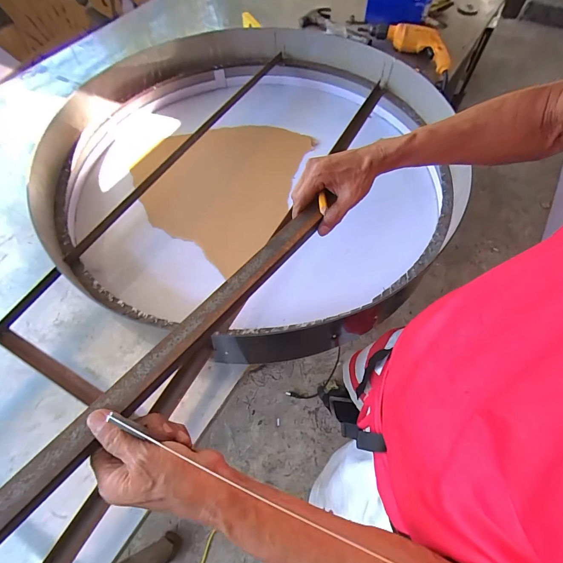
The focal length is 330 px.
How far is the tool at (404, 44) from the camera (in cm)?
110.6
